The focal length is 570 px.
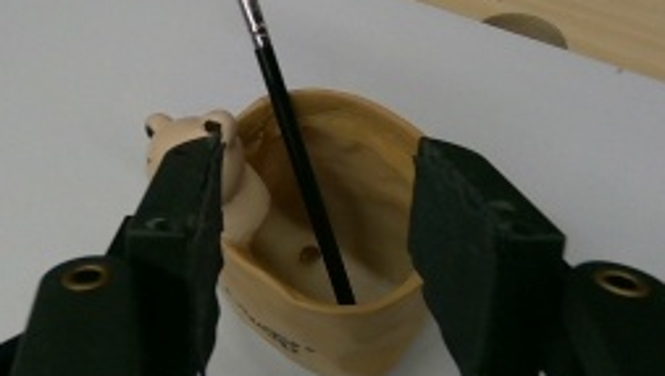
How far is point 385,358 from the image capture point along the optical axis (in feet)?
0.602

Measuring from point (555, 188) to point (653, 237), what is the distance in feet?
0.121

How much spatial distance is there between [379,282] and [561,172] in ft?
0.295

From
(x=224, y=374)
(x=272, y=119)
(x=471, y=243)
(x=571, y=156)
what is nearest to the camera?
(x=471, y=243)

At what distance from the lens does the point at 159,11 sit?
320 millimetres

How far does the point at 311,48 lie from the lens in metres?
0.295

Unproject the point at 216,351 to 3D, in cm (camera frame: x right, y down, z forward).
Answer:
(-4.4, 6.1, 21.6)

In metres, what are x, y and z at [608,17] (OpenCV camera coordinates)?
(0.146, -0.092, 0.317)

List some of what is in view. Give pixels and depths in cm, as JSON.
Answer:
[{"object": "holder", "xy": [324, 258], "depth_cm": 18.8}, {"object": "brush", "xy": [285, 132], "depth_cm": 17.4}]

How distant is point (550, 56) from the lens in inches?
10.99

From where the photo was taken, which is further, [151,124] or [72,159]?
[72,159]

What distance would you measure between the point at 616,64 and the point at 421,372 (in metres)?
0.191

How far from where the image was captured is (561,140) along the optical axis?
0.836 feet

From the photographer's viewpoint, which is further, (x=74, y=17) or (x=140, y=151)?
(x=74, y=17)

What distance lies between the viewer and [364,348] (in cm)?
16.6

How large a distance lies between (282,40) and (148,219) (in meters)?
0.242

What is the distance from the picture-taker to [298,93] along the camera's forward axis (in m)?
0.178

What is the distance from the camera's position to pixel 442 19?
29.8cm
